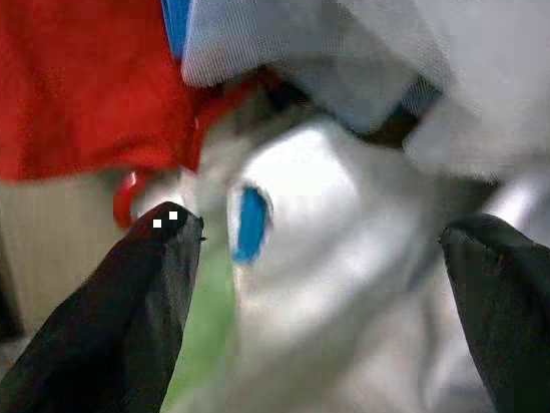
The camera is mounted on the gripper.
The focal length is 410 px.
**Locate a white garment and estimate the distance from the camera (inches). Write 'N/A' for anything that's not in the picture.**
(350,273), 7.3 inches

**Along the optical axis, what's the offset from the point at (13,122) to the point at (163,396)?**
approx. -1.4 inches

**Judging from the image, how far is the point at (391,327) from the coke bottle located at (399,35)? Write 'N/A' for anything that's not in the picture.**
N/A

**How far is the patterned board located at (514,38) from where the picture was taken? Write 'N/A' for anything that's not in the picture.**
N/A

